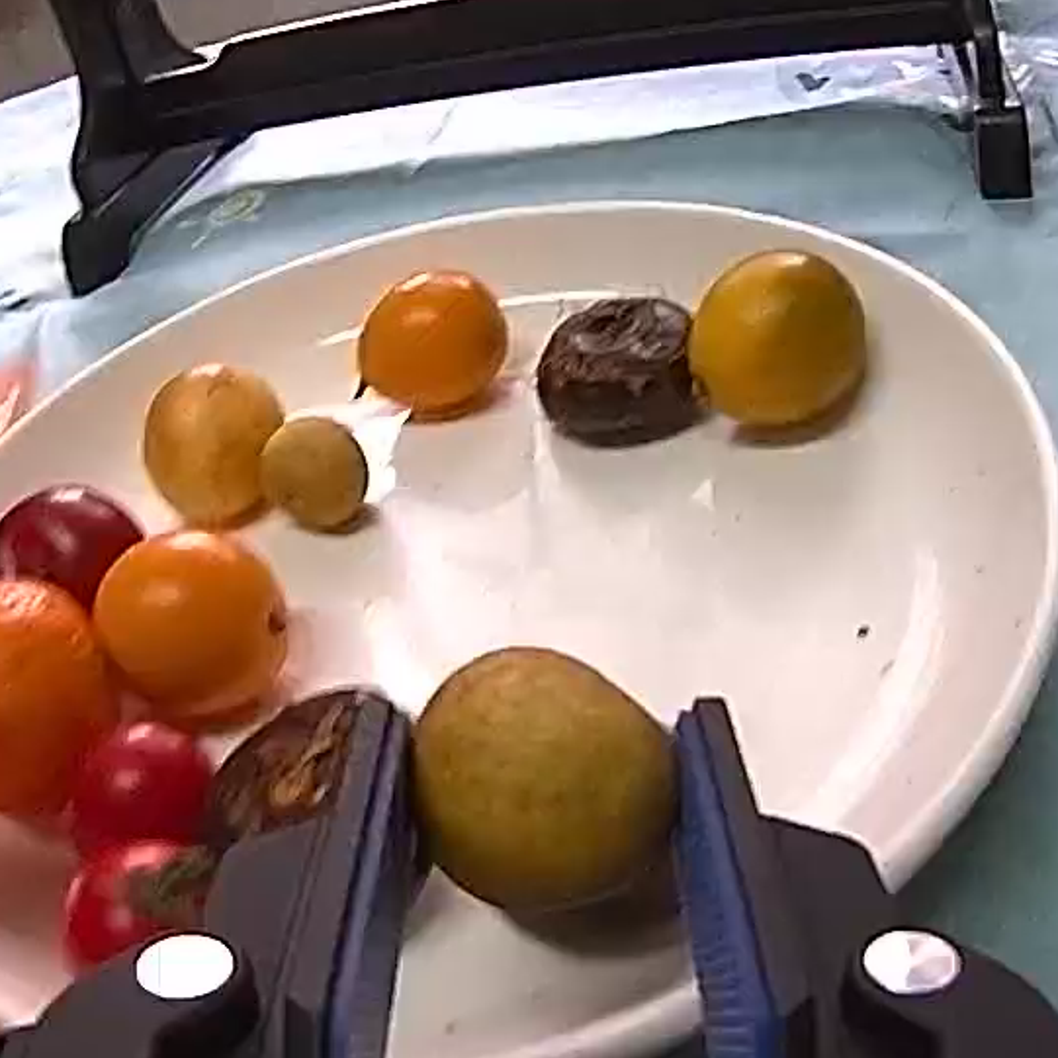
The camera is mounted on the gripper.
To touch the small yellow fruit at (779, 345) and then the big orange at (6, 661), should the gripper travel to the left or right? left
Pushing it toward the image centre, which direction does the red tomato at (137, 785) go: right or left? right
Where should a robot be, left or right of the small yellow fruit at (779, 345), to pull it away from the side edge of the picture it's nearest? left
